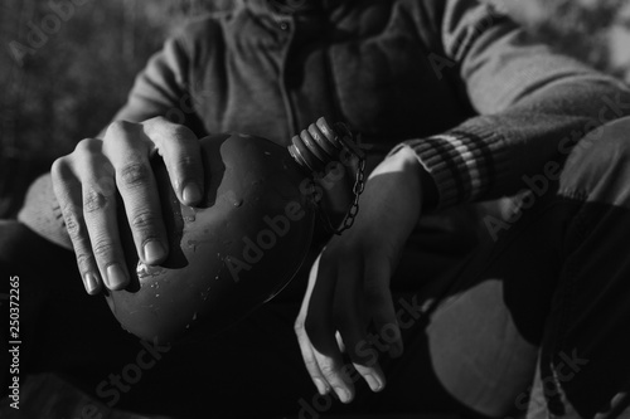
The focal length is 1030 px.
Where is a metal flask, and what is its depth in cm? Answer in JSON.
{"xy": [240, 229], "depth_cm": 64.5}
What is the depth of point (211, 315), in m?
0.66
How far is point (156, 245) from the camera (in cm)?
64.0
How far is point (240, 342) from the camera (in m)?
0.86
